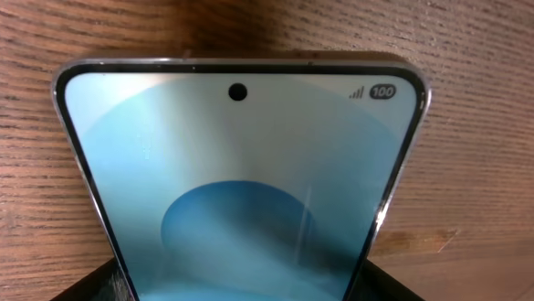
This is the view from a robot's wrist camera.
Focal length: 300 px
Getting the fingertips onto the phone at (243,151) requires moving 0.1 cm right, 4.8 cm up and 1.4 cm back.
